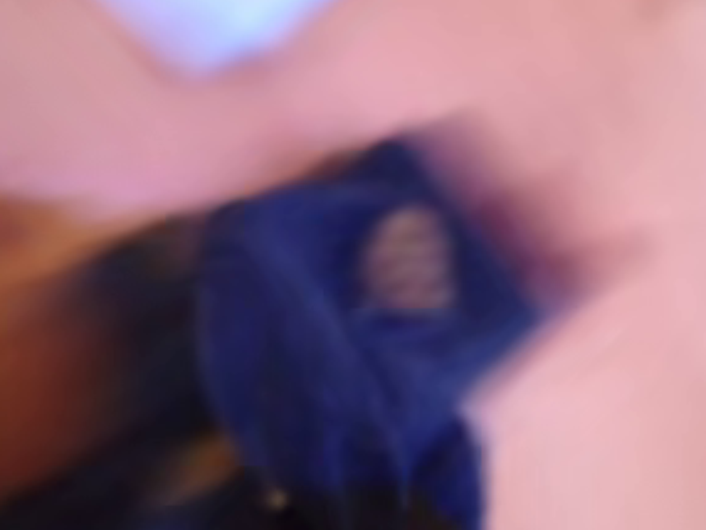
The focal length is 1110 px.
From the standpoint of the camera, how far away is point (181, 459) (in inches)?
11.60

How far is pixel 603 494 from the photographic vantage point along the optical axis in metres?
0.36

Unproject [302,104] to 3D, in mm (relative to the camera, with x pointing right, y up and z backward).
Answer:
(-15, 48, -333)

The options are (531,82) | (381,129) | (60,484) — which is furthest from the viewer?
(531,82)

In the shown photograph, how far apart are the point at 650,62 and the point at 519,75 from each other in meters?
0.06

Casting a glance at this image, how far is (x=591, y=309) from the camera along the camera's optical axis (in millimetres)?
375

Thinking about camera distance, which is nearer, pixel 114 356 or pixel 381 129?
pixel 114 356

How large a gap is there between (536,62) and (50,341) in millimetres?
190

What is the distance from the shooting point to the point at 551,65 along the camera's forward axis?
0.38 m

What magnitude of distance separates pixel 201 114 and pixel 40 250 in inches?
2.40

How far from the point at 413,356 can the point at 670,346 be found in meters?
0.12

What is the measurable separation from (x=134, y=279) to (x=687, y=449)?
0.663 ft

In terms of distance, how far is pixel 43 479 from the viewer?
11.10 inches

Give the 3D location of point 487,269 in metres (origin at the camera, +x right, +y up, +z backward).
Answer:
(0.041, -0.002, -0.344)

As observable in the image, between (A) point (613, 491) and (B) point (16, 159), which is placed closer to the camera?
(B) point (16, 159)

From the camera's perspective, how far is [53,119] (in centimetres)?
29.6

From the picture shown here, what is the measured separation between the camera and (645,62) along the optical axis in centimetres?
40.4

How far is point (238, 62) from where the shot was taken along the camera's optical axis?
1.067ft

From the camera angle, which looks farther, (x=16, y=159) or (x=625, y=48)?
(x=625, y=48)

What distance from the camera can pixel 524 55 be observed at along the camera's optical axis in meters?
0.38

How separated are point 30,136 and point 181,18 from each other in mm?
54

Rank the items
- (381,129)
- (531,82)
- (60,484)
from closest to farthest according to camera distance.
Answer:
(60,484)
(381,129)
(531,82)

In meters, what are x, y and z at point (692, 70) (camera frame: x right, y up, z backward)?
(0.125, 0.072, -0.415)
